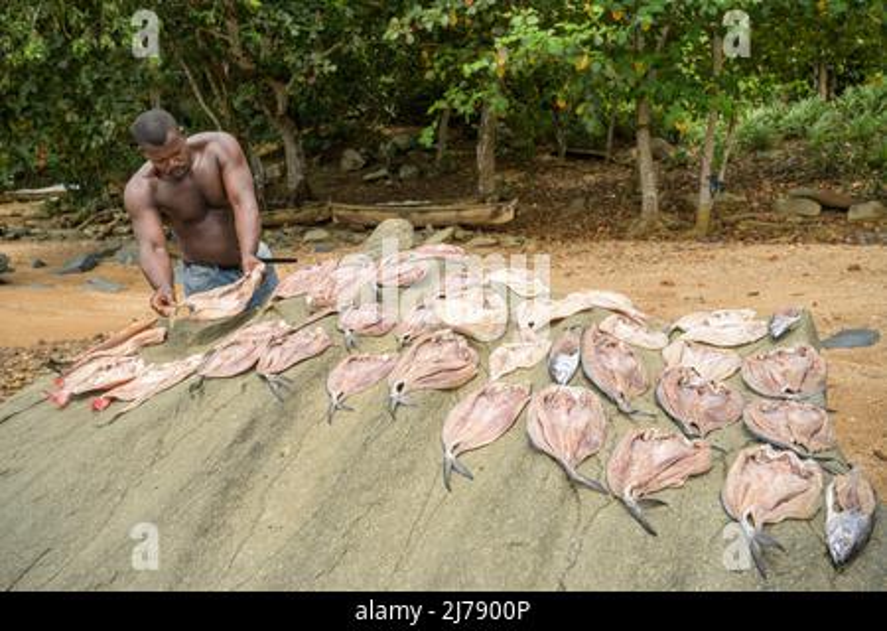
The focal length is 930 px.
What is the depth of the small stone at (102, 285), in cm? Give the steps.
Edges: (85, 280), (123, 289)
Actual span ≈ 36.9 cm
Span in the image = √((123 - 85)² + (289 - 280)²) = 39 px
Distance from the camera = focal length × actual span / span in the image = 930 × 36.9 / 39 = 879.9 cm
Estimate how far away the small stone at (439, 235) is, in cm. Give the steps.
Edges: (424, 242), (455, 232)
Actual span ≈ 30.4 cm
Span in the image = √((455 - 424)² + (242 - 232)²) = 33 px
Distance from the camera = focal length × actual span / span in the image = 930 × 30.4 / 33 = 856.7 cm
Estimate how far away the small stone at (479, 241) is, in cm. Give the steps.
Edges: (465, 243), (498, 240)
Actual span ≈ 33.4 cm
Span in the image = √((498 - 465)² + (243 - 240)²) = 33 px
Distance from the camera = focal length × actual span / span in the image = 930 × 33.4 / 33 = 941.3 cm
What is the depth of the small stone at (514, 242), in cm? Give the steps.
Edges: (499, 240), (525, 243)
Actual span ≈ 26.8 cm
Span in the image = √((525 - 499)² + (243 - 240)²) = 26 px
Distance from the camera = focal length × actual span / span in the image = 930 × 26.8 / 26 = 958.6 cm
